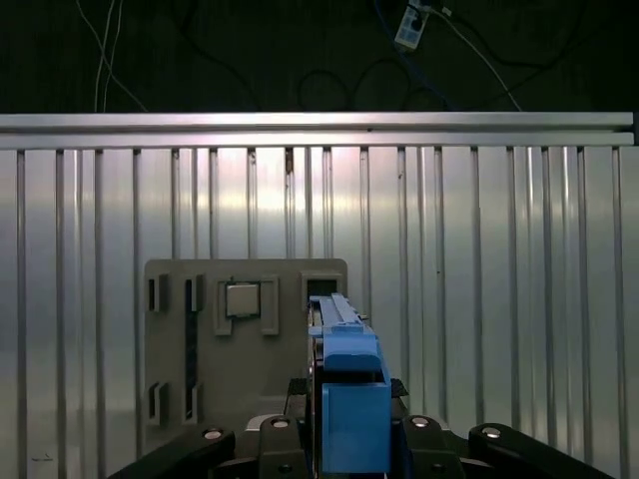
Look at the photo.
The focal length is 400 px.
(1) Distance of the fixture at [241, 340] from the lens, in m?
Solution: 0.406 metres
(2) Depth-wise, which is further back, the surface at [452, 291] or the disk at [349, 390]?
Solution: The surface at [452, 291]
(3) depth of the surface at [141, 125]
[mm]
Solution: 413 millimetres
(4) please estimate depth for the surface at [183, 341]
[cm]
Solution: 38.9 centimetres
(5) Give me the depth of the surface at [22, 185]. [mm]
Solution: 413 millimetres
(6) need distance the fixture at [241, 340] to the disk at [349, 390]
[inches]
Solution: 12.0 inches
